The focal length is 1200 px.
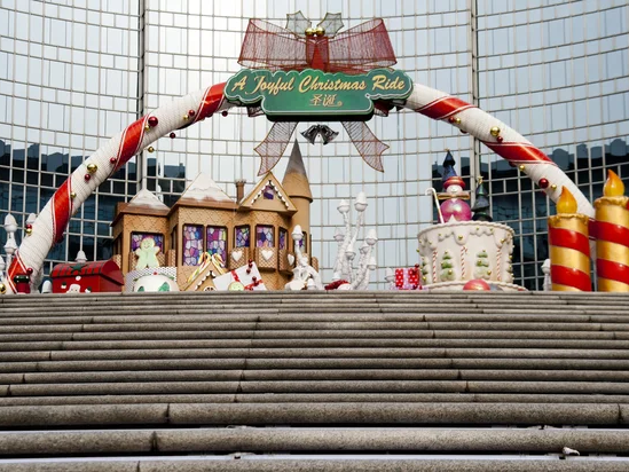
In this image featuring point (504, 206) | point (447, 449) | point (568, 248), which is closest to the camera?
point (447, 449)

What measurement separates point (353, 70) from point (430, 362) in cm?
1462

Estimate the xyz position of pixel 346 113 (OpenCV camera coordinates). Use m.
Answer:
(0.64, -2.44, 24.03)

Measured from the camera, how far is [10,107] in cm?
3927

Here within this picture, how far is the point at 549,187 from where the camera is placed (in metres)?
23.6

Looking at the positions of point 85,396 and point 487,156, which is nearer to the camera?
point 85,396

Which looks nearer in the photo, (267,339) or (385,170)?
(267,339)

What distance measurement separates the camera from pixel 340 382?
1079cm

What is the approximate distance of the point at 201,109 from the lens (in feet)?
81.3

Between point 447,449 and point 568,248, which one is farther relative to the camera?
point 568,248

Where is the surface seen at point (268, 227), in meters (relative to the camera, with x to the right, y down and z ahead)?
(-1.10, -0.21, 28.81)

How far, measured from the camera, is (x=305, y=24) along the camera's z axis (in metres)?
30.7

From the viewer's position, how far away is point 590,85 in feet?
130

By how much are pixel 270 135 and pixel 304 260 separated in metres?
3.09

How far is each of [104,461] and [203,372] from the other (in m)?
2.73

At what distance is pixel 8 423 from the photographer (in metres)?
9.71

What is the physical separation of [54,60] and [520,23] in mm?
15926

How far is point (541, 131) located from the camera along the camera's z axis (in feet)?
132

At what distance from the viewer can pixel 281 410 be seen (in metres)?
9.49

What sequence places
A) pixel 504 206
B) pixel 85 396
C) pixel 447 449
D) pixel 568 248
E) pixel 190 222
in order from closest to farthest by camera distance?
pixel 447 449 < pixel 85 396 < pixel 568 248 < pixel 190 222 < pixel 504 206

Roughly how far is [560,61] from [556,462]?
33.8 meters

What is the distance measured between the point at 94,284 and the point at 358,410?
12.8 m

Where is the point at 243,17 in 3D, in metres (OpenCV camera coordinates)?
(-2.52, -7.74, 42.55)
